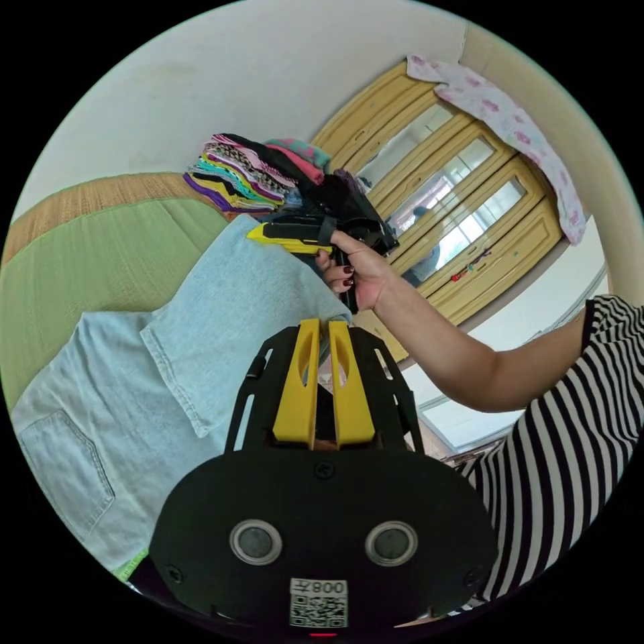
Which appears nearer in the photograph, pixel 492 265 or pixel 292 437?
pixel 292 437

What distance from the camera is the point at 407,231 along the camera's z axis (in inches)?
48.92

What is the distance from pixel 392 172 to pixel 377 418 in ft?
5.270

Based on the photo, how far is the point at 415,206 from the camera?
1.136 m

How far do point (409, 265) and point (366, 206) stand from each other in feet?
2.036

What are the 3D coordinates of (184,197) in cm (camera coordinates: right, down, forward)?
(-59.1, -54.5, 53.3)

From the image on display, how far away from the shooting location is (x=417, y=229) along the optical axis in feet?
3.972

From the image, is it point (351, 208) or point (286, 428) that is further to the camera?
point (351, 208)

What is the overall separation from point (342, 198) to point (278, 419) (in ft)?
3.523

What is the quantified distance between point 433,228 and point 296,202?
1003mm

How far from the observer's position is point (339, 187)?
831 millimetres

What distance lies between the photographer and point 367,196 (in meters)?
1.203

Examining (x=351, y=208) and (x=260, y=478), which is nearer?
(x=260, y=478)

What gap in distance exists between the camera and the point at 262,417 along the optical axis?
67mm

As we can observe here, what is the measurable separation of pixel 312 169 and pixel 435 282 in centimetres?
119.7

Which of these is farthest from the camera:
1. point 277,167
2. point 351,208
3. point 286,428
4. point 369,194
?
point 369,194

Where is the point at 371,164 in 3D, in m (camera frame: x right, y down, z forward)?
(0.332, -1.230, 1.069)

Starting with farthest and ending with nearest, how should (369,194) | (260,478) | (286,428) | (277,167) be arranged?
(369,194)
(277,167)
(286,428)
(260,478)

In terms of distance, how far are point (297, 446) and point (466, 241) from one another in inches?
66.31

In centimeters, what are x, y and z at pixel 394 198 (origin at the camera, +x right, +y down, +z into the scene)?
(49.6, -96.2, 114.8)

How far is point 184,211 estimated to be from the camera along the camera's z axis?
50.0 cm

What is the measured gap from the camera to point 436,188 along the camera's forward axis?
101.5cm

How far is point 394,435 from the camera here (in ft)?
0.201
